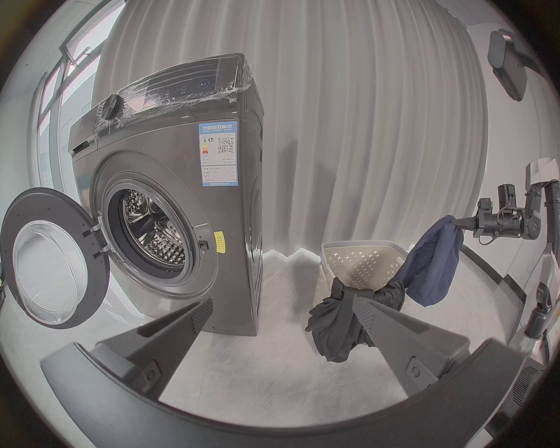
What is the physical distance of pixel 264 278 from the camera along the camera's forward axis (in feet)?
2.878

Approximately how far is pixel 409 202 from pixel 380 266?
588mm

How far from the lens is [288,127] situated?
701 millimetres

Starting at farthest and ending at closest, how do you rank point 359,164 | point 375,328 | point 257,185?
point 359,164 > point 257,185 > point 375,328

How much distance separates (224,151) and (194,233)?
197 mm

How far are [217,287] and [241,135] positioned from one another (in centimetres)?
38.0

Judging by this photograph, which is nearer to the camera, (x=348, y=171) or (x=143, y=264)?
(x=143, y=264)

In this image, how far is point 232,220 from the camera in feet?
0.977

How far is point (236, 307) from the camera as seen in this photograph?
429mm

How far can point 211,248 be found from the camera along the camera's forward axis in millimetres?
334

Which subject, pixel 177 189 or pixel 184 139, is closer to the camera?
pixel 184 139

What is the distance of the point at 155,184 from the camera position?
26.8cm

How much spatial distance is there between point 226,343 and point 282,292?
15.47 inches

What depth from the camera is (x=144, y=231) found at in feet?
1.762

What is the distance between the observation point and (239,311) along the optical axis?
0.440 metres

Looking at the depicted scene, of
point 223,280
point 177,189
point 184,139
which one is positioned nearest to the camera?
point 184,139

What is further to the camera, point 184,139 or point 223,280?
point 223,280

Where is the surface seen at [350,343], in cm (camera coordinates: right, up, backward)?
(23.7, -39.8, -39.3)

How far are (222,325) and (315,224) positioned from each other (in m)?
0.781

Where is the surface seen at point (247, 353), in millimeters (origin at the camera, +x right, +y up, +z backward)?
(-125, -517, -483)

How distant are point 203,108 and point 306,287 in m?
0.889

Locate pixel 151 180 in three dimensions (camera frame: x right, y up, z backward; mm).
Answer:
(-277, 96, -262)

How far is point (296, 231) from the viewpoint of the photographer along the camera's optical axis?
1.003 metres
